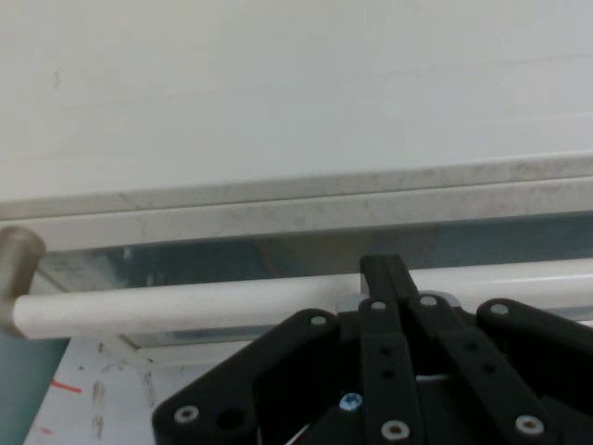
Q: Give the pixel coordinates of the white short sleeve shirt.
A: not in frame
Q: For this image, is the handle @ (185, 306) less than 10 cm away from the camera? Return a boolean.
A: false
